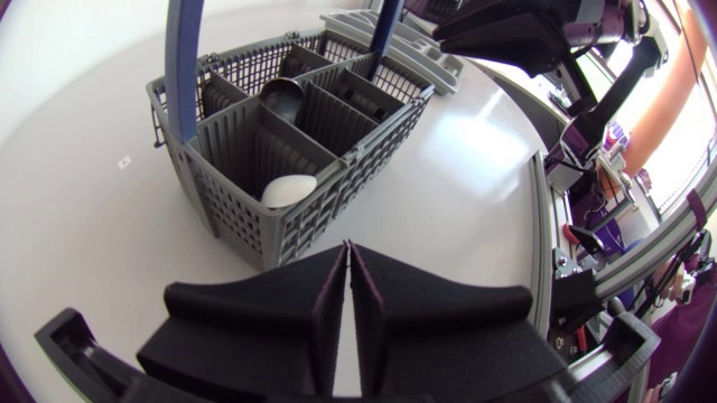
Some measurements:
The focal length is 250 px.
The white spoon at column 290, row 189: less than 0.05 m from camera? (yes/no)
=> No
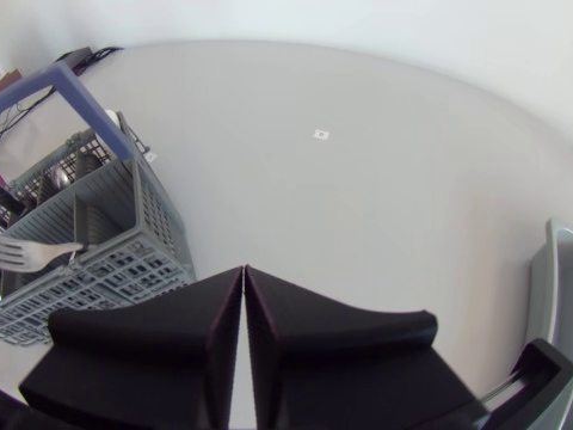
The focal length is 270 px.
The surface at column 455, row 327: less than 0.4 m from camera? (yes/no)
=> Yes
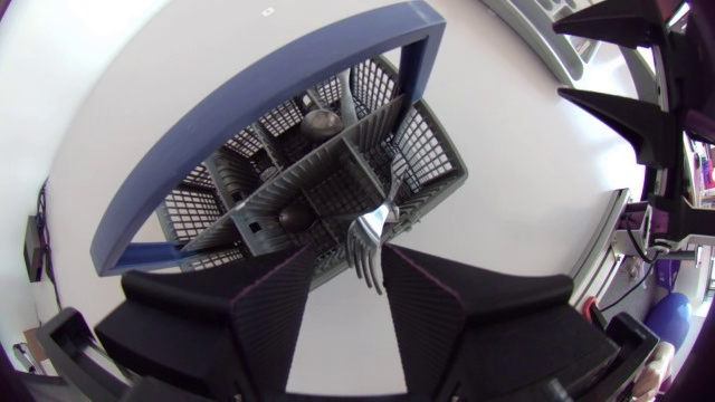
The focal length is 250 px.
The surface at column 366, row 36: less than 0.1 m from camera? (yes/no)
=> Yes
